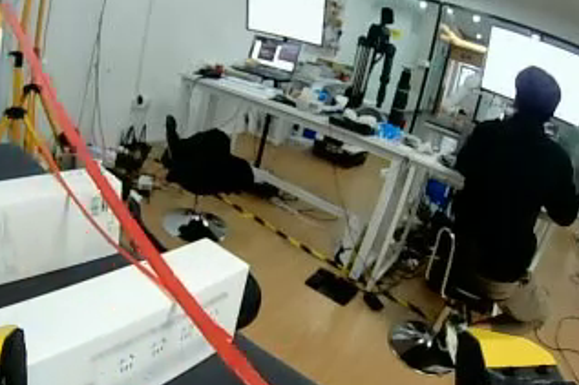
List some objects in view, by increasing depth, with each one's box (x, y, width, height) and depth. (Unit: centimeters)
white desk: [179, 75, 285, 210]; 166.5 cm
black office chair: [163, 115, 91, 128]; 193.6 cm
computer monitor: [248, 36, 53, 37]; 257.0 cm

